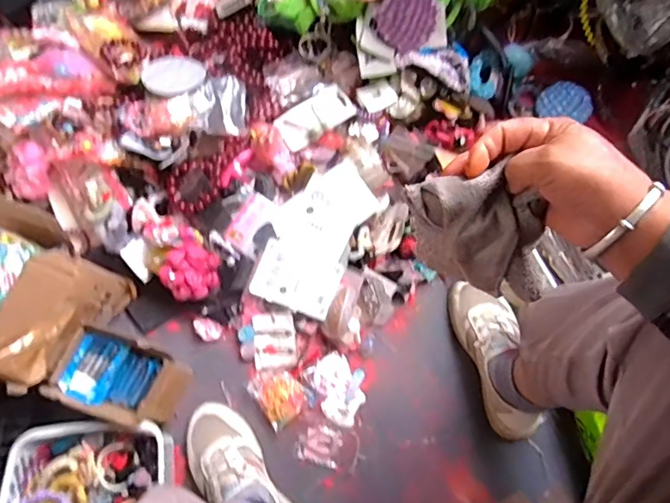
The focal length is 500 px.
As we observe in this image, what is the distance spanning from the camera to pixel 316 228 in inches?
30.85

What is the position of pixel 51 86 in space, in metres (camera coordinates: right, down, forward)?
(-0.446, -0.261, 0.804)

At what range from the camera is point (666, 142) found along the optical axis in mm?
761

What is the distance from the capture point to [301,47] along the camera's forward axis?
2.836 feet

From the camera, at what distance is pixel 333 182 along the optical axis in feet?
2.651

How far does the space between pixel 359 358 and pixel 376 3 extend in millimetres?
564

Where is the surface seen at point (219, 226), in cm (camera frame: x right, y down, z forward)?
(-18.5, -4.1, 82.0)

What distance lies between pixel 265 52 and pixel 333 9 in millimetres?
135

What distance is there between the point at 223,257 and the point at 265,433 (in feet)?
0.888

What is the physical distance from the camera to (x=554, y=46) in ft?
2.919

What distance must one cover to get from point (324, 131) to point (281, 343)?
0.352 m

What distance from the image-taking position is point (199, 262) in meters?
0.760

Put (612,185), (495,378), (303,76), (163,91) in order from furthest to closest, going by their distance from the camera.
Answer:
(303,76) > (163,91) > (495,378) > (612,185)

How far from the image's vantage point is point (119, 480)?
0.682 meters

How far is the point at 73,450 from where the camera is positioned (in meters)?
0.681

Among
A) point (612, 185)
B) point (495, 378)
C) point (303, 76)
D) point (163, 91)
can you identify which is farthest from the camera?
point (303, 76)

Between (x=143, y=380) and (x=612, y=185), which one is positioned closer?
(x=612, y=185)

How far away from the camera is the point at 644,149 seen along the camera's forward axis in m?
0.802

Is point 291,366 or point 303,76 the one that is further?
point 303,76

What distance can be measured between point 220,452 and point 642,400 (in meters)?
0.524

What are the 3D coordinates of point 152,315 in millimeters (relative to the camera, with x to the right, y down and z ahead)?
(-287, 101, 818)

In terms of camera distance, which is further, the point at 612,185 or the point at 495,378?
the point at 495,378

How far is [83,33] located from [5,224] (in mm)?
427
